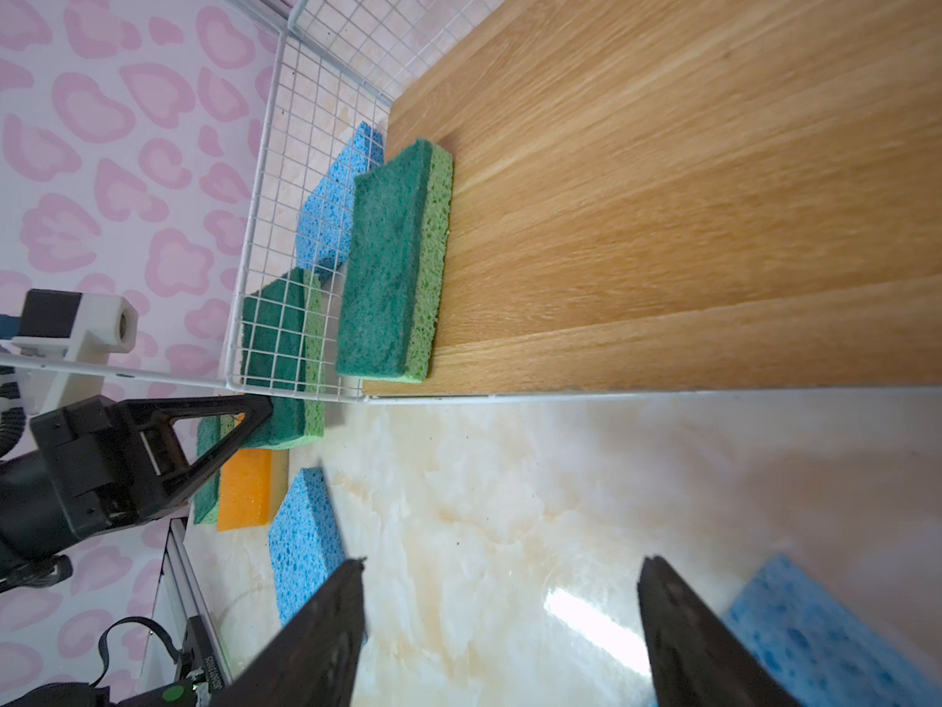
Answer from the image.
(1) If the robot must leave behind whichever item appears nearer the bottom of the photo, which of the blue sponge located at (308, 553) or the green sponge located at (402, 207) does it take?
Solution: the green sponge
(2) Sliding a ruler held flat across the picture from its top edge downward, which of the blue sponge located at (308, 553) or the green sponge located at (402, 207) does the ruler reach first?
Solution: the green sponge
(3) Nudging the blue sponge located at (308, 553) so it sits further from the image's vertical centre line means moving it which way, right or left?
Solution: left
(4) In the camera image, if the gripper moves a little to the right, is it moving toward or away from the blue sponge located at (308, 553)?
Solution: away from
